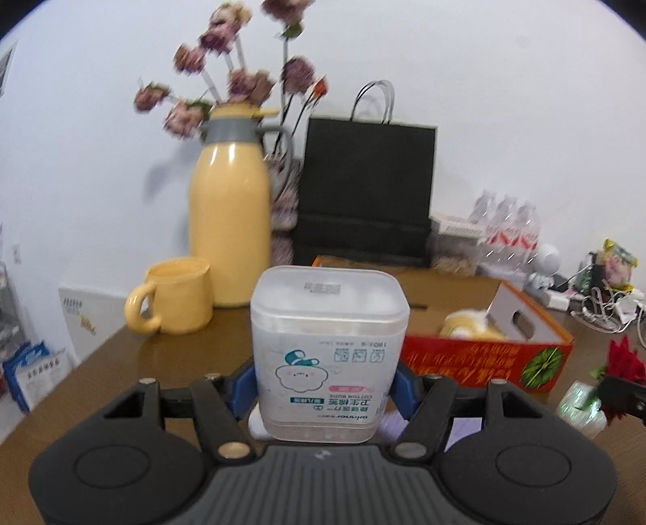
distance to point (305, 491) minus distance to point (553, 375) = -0.218m
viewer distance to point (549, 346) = 0.251m
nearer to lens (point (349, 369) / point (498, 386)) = point (498, 386)
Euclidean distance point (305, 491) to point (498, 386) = 0.074m
